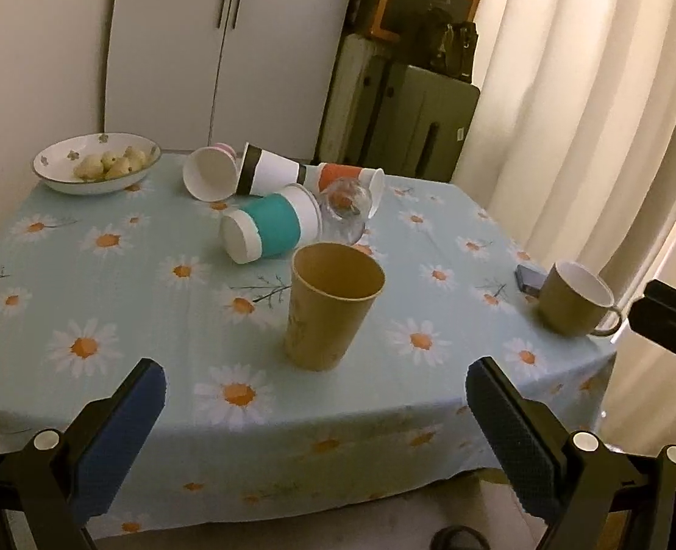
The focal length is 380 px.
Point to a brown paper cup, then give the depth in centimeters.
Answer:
[329, 304], 25.3 centimeters

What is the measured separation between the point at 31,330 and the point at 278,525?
0.495m

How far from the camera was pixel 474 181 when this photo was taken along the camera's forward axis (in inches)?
52.93

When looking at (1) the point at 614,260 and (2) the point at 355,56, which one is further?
(2) the point at 355,56

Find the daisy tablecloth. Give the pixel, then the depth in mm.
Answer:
(121,289), 313 mm

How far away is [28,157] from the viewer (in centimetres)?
74.8

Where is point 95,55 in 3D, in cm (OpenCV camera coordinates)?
(-98.1, -88.7, 110.3)

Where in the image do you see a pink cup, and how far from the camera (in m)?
[210, 170], 0.464 m

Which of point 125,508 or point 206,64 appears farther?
point 206,64

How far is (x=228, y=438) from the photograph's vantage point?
0.800 feet

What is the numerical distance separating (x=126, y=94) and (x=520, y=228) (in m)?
1.653

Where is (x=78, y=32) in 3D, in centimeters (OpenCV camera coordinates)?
(-89.2, -83.4, 86.5)

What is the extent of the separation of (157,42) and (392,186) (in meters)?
1.276

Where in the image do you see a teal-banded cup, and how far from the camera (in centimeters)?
(270, 226), 37.2 centimeters

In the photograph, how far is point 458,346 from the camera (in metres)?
0.370

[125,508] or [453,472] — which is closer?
[125,508]

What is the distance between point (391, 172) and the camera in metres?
1.341

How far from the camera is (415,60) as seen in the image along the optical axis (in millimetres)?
1142

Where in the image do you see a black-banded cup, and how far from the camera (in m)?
(268, 170), 0.489 m

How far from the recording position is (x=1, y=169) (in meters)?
0.606

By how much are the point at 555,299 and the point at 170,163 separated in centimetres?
59.9

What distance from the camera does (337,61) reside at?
4.921ft

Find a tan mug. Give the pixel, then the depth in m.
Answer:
[573, 298], 0.389 m
